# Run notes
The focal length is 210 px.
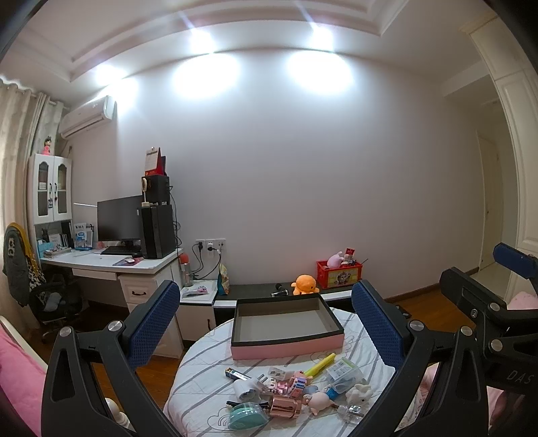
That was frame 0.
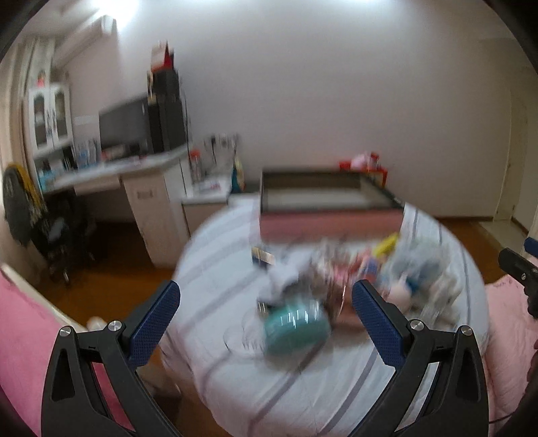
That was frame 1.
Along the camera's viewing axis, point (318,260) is 0.27 metres out.
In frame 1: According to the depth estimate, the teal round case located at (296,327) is 0.17 metres from the camera.
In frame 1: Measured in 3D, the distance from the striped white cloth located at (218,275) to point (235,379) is 0.15 metres.
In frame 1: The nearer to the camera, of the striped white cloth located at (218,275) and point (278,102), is the striped white cloth located at (218,275).
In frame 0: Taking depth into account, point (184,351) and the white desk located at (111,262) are 0.85 metres apart.
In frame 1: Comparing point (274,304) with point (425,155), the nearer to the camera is point (274,304).
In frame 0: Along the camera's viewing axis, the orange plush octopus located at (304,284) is 1.38 metres out.
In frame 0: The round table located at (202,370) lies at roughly 0.37 metres from the camera.
